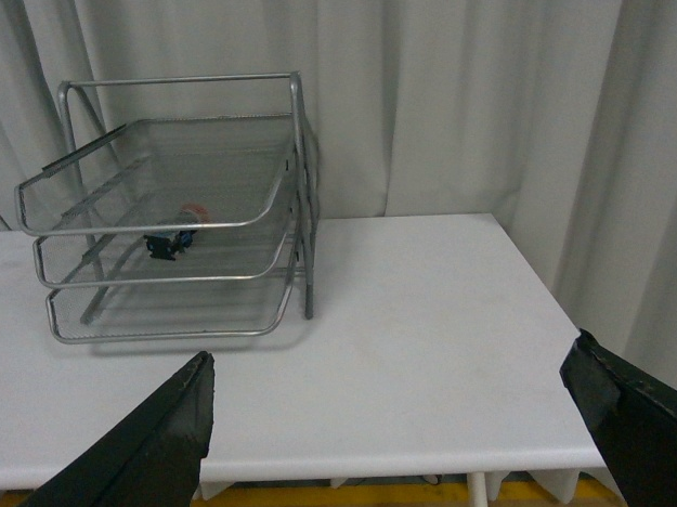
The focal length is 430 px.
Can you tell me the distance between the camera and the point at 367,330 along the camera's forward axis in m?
0.508

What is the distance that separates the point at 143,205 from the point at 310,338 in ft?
1.131

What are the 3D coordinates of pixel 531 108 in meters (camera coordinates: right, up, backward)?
(0.295, 0.221, -0.657)

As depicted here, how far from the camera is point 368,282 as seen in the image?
1.948 feet

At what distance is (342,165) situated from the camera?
27.77 inches

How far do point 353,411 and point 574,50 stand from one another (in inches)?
21.82

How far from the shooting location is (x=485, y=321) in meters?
0.519

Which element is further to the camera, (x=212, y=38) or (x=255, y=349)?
(x=212, y=38)

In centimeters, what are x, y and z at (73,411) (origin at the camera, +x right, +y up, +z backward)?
(-26.1, -15.5, -41.9)

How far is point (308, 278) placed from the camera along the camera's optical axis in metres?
0.547

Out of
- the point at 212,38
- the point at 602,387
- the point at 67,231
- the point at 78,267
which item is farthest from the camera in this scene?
the point at 212,38

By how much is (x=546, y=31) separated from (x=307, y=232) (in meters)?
0.435

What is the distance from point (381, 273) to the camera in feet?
2.005

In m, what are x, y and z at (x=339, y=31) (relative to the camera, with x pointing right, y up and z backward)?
(0.001, 0.306, -0.595)

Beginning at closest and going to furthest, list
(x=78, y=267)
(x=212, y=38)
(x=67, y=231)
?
(x=67, y=231), (x=78, y=267), (x=212, y=38)

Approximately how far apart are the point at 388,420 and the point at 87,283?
12.97 inches

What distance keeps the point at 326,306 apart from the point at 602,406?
1.543 feet

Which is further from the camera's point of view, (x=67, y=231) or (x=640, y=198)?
(x=640, y=198)

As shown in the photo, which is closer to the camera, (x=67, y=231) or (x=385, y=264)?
(x=67, y=231)

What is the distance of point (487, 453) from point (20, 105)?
75.2cm

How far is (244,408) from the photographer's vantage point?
41.5 cm

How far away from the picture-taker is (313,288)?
584mm

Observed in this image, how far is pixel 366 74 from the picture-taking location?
62.7cm
